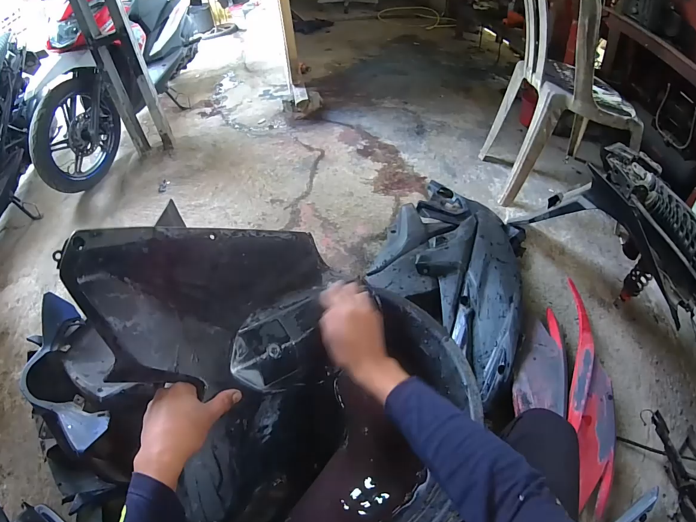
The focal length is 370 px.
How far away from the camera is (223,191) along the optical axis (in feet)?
3.817

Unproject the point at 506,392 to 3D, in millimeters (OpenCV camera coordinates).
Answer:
(341, 258, 688)

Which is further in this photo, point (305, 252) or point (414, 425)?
point (305, 252)

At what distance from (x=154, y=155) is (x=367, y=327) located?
118.3 centimetres

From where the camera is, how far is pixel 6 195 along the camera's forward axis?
103.8 centimetres

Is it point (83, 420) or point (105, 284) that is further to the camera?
point (83, 420)

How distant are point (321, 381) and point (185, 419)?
0.927 feet

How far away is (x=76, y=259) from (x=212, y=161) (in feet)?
3.405

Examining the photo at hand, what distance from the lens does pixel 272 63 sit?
195.7 cm

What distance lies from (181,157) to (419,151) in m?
0.881

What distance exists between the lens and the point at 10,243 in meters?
1.090

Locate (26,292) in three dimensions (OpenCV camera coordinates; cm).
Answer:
(-109.7, 7.4, 91.1)

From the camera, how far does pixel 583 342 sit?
740 millimetres

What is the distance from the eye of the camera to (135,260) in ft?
1.264

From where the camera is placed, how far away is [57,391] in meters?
0.506

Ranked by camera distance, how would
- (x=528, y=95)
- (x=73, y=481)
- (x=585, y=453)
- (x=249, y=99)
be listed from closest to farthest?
(x=73, y=481), (x=585, y=453), (x=528, y=95), (x=249, y=99)

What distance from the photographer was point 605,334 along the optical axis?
83.9 centimetres

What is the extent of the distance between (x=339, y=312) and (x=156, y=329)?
0.800 ft

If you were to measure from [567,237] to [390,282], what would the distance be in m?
0.671

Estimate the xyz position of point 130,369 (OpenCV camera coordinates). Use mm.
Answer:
(-236, 116, 340)

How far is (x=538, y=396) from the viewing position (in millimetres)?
662

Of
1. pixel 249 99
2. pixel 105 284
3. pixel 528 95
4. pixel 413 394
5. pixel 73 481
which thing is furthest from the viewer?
pixel 249 99

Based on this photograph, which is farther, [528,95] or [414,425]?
[528,95]
